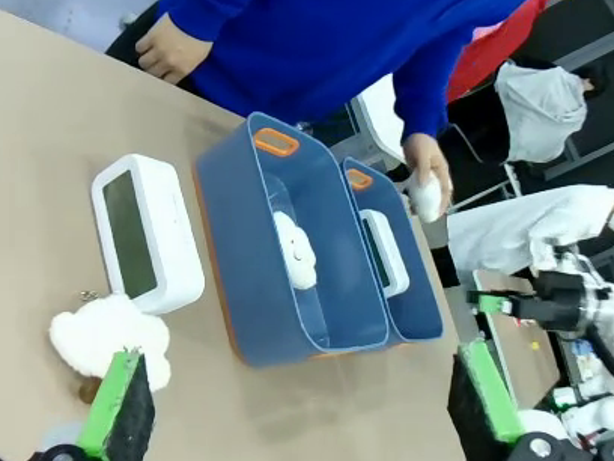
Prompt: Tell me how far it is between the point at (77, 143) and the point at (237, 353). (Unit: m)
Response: 0.27 m

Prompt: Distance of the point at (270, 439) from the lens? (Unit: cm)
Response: 55 cm

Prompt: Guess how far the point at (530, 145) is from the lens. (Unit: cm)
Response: 303 cm

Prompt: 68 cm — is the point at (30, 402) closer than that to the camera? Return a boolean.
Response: true

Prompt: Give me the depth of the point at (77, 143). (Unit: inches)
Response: 19 in

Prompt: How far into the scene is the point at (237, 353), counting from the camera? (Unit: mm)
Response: 566 mm

